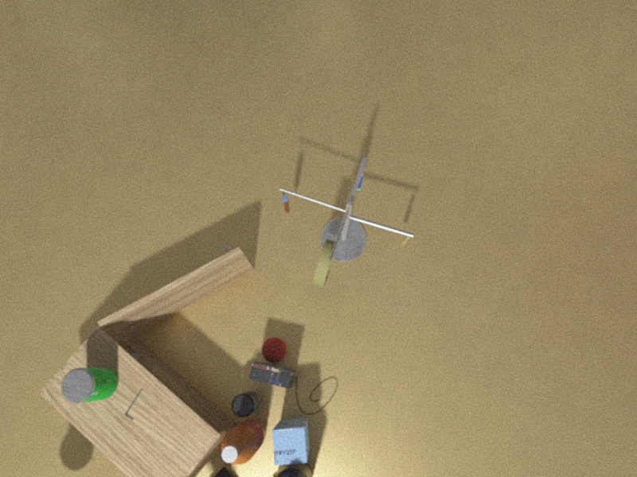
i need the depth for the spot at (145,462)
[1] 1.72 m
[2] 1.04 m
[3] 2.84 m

[2]

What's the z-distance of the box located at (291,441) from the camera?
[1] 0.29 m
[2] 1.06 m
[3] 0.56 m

[2]

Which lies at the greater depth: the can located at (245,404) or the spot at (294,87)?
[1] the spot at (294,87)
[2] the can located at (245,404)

[1]

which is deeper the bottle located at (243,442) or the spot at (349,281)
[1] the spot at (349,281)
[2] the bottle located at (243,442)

[1]

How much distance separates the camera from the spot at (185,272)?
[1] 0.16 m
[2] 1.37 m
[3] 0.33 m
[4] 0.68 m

[2]

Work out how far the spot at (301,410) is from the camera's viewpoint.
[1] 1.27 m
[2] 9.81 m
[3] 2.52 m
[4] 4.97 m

[1]

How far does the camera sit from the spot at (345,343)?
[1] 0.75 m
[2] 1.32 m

[2]

